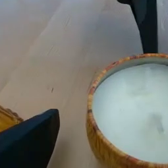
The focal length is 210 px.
- farther target (the surface at [147, 69], the surface at [9, 97]): The surface at [9, 97].
- measured depth of the surface at [128, 43]: 171 millimetres.
- depth at the surface at [127, 132]: 87 millimetres.
- further back: the surface at [63, 138] or the surface at [33, 78]: The surface at [33, 78].
- the surface at [142, 117] z-depth: 91 millimetres.
- the surface at [147, 69] → the surface at [127, 132] length: 37 millimetres.
